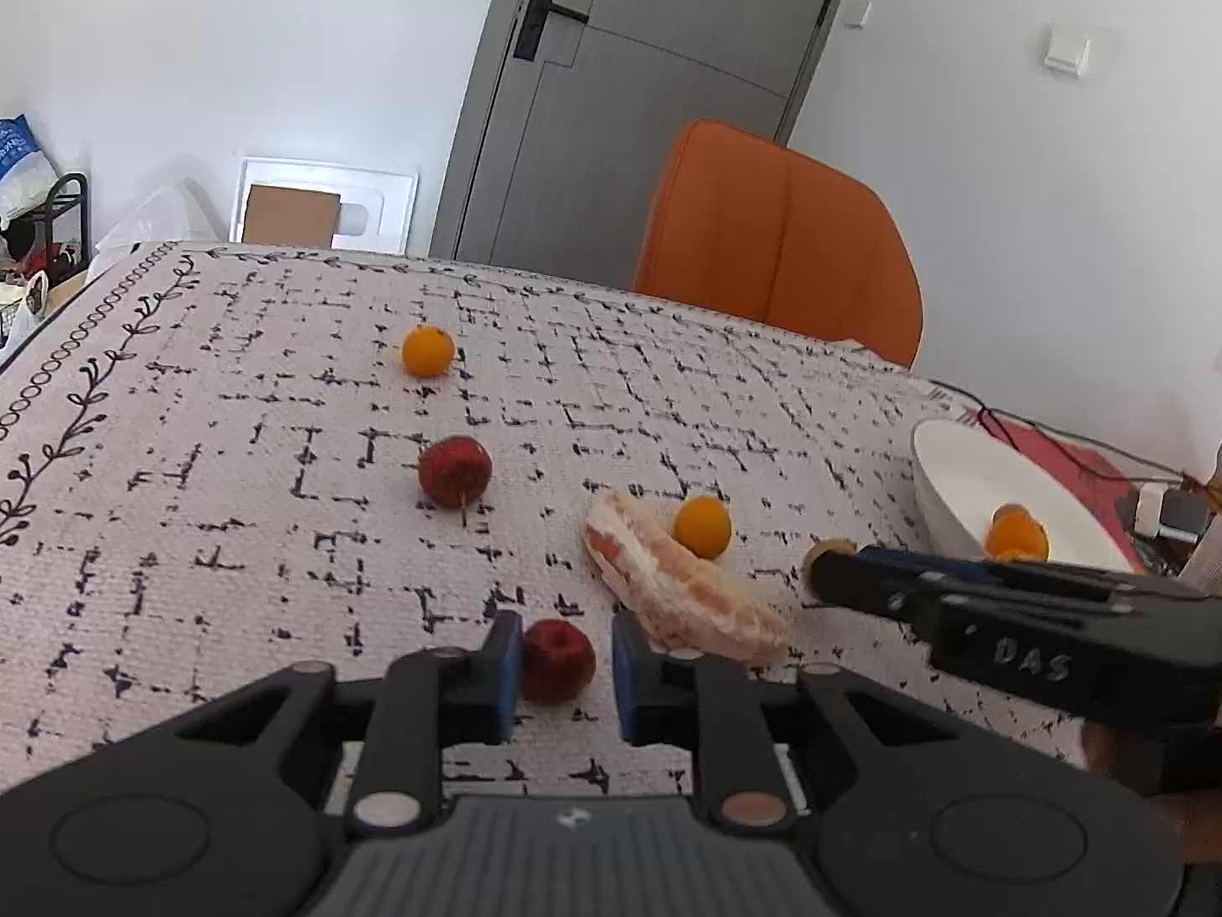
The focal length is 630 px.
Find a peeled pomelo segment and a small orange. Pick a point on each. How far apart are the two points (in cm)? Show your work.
Peeled pomelo segment: at (684, 586), depth ≈ 19.9 cm
Small orange: at (702, 525), depth ≈ 23.3 cm
Difference in the image plane ≈ 2.2 cm
Depth difference = 23.3 - 19.9 = 3.4 cm
Distance = √(difference in the image plane² + depth difference²) = √(2.2² + 3.4²) = 4.0 cm
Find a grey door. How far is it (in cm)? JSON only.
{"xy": [663, 86], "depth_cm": 138.8}
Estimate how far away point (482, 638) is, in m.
0.181
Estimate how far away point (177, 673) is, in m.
0.137
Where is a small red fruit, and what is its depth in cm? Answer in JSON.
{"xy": [558, 659], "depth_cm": 16.8}
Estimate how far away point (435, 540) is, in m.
0.205
